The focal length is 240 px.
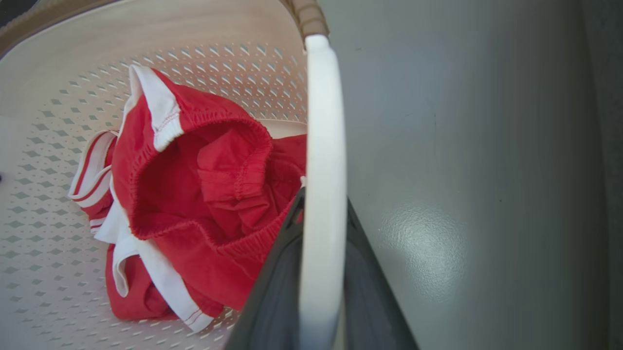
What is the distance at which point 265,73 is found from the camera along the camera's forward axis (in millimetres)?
189

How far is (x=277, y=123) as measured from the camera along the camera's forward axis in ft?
0.77

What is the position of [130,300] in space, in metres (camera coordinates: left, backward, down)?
(0.149, -0.188, 0.104)

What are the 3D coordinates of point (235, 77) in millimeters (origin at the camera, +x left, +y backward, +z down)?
(65, -201, -82)

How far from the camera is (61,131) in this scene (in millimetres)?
210

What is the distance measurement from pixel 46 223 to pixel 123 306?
0.363 feet

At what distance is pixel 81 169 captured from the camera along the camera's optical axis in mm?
218

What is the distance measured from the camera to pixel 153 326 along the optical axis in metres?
0.18

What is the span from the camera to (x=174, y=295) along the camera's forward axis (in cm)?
17.1

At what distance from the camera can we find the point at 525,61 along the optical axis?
0.726 feet

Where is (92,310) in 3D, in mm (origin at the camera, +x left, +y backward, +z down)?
(189, -192, 118)

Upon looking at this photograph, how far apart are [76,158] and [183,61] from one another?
0.15 meters

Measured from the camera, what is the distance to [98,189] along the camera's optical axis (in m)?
0.21

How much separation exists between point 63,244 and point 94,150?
0.307 ft

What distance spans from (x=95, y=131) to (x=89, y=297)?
15.5cm

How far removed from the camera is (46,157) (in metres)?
0.20

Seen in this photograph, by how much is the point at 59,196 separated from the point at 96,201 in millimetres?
39
